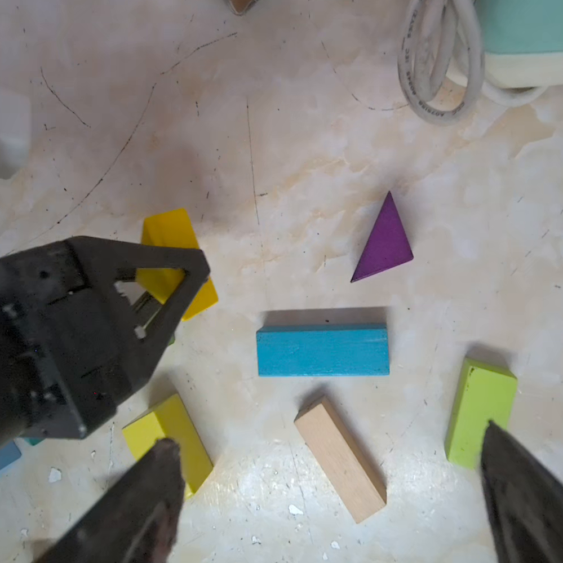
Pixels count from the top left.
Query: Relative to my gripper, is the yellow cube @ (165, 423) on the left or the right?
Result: Left
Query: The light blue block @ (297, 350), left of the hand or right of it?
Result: Left
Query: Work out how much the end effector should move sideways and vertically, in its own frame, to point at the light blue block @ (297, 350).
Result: 0.026m to the left, then 0.087m down
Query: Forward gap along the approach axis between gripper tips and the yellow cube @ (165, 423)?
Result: 0.119m
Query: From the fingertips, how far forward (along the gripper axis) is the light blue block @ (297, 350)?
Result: 0.137m
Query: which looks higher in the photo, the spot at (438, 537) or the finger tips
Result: The finger tips
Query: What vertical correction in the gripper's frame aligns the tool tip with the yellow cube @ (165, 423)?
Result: 0.134m down
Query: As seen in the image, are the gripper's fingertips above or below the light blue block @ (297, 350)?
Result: Below
